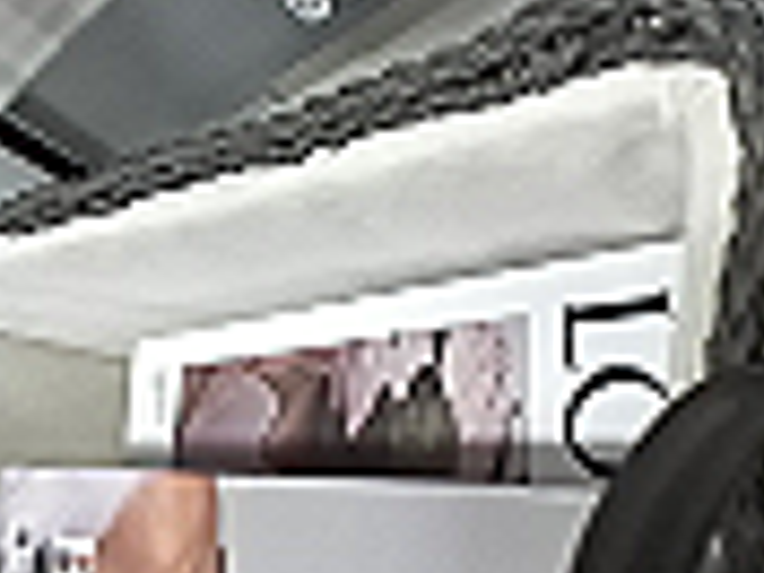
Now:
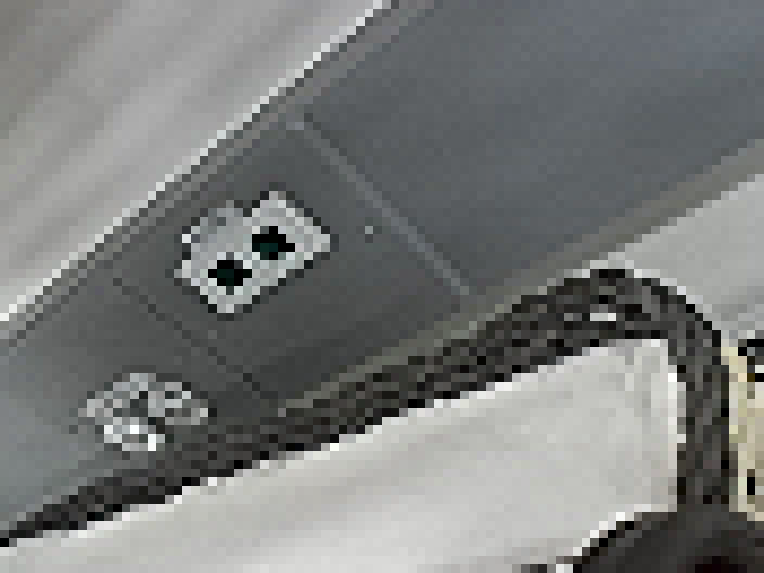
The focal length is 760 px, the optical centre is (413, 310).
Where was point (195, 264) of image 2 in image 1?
out of view
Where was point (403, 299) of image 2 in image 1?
out of view
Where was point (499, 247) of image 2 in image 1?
out of view
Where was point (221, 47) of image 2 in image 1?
out of view
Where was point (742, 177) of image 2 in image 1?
out of view
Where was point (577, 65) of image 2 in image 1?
out of view
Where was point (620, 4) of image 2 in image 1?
out of view
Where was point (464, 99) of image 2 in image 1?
out of view
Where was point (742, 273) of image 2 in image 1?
out of view
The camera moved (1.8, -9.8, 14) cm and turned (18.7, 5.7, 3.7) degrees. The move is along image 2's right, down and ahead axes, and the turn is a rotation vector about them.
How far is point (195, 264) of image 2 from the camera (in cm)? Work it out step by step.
Match in image 1: out of view, so can't triangulate
Depth by eye ≈ 33.4 cm
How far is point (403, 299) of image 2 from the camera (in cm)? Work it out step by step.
Match in image 1: out of view, so can't triangulate
Depth by eye ≈ 33.7 cm
